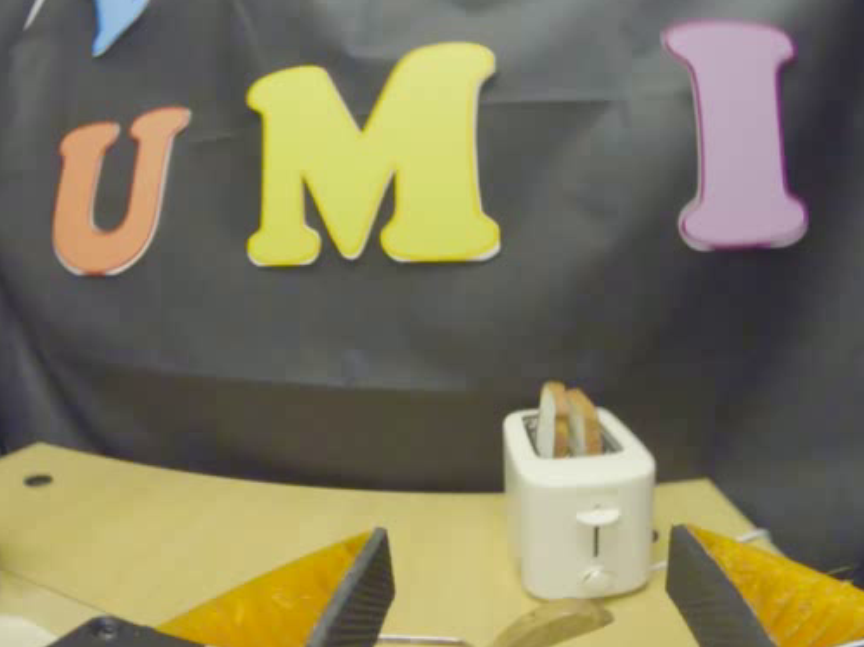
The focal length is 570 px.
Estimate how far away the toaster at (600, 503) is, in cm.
49.5
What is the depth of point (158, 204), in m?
0.751
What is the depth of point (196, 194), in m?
0.740
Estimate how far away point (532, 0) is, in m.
0.640
